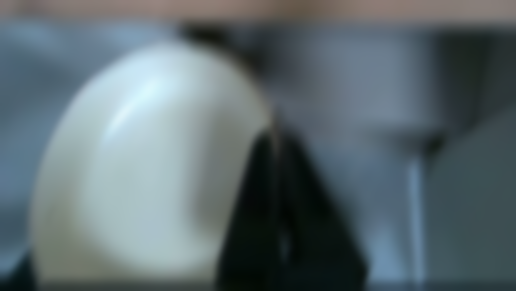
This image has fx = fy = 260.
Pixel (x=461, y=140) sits 39.0 cm from the camera.
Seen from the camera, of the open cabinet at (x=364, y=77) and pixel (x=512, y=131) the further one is the open cabinet at (x=364, y=77).
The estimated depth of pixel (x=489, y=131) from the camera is 30.8 cm.
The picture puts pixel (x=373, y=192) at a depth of 82.9 cm.
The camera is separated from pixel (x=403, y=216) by 78.5 cm.
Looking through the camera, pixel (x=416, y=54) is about 48.1 cm away.
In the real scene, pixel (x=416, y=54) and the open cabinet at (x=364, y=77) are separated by 9.7 cm, point to point.
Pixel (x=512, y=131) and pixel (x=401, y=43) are 29.4 cm apart.
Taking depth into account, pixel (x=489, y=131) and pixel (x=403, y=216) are 55.6 cm apart.
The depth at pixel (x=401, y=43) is 49.5 cm.
